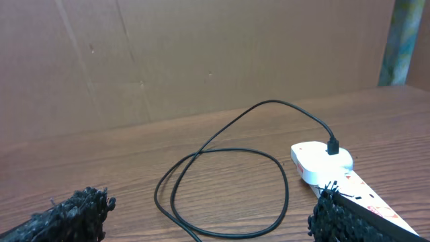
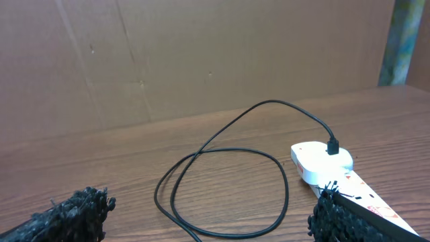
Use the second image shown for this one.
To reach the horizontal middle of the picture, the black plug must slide left.
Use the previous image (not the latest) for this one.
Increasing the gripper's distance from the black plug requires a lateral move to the left.
